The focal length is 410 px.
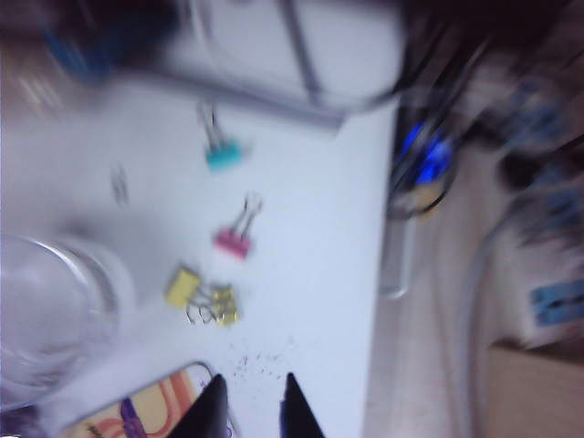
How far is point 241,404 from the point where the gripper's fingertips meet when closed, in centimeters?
24.6

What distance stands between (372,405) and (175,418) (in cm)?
18.3

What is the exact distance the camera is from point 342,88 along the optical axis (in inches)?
14.27

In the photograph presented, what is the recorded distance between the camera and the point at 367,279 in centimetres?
34.6

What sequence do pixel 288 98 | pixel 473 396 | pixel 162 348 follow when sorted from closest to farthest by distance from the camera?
pixel 162 348 < pixel 288 98 < pixel 473 396

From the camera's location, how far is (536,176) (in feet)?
1.273

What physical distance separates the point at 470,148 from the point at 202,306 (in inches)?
12.04

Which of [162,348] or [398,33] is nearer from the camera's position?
[162,348]

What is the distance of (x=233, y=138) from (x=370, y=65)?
14.0cm

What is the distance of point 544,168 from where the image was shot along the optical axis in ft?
1.279

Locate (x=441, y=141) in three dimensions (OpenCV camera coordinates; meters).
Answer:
(0.139, -0.073, 0.401)

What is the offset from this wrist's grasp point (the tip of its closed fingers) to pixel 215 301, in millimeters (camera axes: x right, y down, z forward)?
(-54, 28, 227)

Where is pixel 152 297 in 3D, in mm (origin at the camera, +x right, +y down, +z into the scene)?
(-110, 60, 317)

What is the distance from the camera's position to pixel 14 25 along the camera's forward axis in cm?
29.1

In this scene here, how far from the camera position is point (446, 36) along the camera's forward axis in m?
0.389

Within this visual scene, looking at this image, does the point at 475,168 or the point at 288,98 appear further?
the point at 475,168

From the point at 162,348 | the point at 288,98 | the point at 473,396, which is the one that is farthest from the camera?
the point at 473,396

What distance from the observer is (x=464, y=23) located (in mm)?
392

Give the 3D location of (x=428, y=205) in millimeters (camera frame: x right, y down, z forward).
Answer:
(133, -12, 422)

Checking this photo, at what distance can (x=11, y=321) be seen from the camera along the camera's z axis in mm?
299

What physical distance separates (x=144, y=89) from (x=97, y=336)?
0.194 meters

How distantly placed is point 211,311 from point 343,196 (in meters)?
0.143

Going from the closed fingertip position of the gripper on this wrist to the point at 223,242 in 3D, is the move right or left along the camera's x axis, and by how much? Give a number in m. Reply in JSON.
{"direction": "left", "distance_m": 0.050}

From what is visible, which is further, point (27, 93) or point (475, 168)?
point (475, 168)

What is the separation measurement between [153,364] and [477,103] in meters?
0.361

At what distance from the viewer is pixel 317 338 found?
332 millimetres

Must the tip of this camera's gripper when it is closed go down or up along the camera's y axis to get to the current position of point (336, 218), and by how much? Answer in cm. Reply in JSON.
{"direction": "up", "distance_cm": 3.6}
